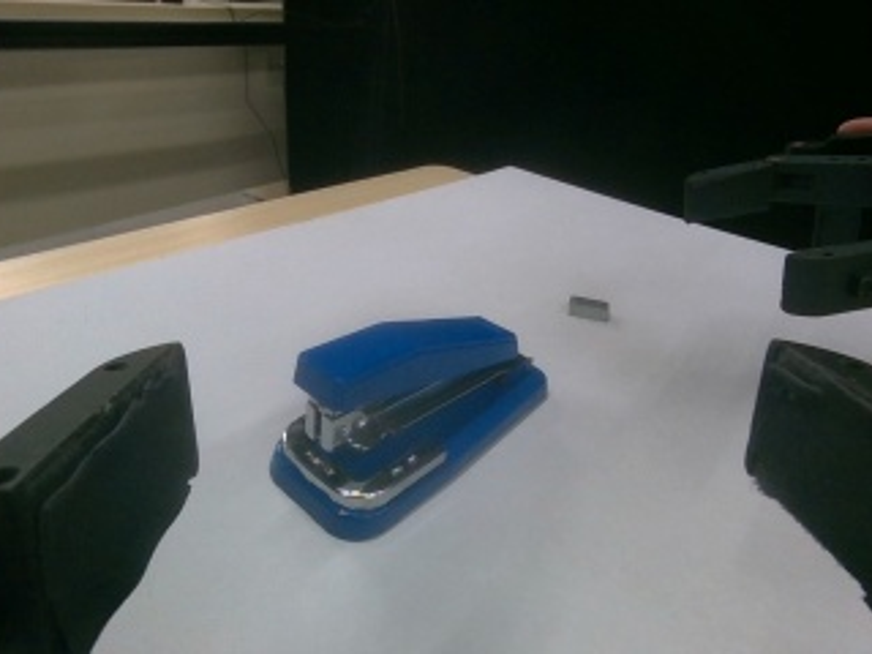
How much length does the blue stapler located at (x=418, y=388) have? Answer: approx. 11.3 cm
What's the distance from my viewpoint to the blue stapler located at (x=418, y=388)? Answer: approx. 22.4 cm
